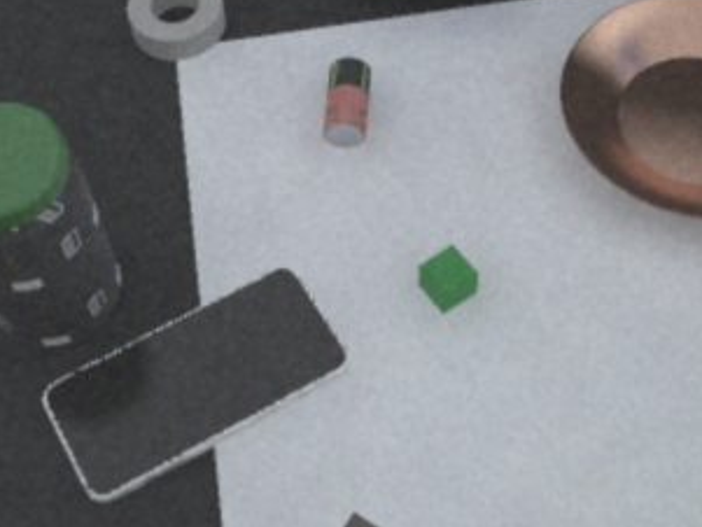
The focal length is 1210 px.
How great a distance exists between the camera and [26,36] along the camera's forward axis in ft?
2.597

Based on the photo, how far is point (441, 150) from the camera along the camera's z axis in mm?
732

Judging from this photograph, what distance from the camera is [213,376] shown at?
0.651m

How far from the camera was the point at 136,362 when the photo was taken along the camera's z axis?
65.7 centimetres

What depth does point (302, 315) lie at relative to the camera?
0.668 m

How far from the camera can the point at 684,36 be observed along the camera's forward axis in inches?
29.86

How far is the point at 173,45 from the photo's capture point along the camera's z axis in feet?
2.500

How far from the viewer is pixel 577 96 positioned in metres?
0.726

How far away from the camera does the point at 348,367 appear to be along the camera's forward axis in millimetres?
658
